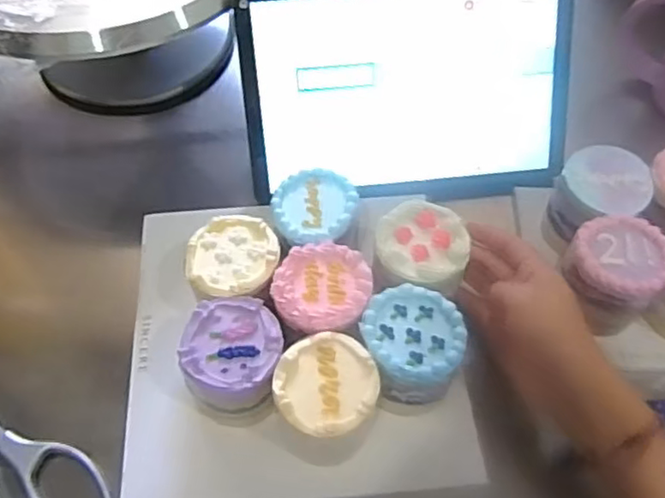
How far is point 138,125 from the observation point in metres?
0.629

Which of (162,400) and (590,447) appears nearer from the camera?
(590,447)

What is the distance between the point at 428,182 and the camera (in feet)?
1.616

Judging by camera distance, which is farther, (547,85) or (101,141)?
(101,141)

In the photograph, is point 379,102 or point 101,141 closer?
point 379,102

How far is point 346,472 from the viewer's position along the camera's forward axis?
1.245ft

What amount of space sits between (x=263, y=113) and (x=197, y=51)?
0.458 ft

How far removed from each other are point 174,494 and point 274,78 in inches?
11.20

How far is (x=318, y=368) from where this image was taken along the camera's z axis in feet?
1.134

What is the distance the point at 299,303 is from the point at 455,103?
216 mm

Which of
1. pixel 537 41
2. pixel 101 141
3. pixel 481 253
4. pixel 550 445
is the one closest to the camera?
pixel 550 445

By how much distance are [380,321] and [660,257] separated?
177 mm

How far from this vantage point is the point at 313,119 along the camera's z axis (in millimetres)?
470

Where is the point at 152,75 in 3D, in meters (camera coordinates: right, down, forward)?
(-0.159, -0.154, 0.559)

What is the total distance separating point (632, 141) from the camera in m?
0.572

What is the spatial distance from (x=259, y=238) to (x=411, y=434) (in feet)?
0.507

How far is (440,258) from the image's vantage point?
0.381 m

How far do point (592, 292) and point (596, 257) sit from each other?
0.024m

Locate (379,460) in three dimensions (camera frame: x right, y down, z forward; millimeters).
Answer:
(28, 129, 384)

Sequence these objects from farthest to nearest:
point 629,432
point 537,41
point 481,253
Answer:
point 537,41, point 481,253, point 629,432

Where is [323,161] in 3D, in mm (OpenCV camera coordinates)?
(-7, -67, 480)

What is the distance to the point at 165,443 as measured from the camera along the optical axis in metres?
0.392

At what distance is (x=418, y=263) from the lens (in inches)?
14.99
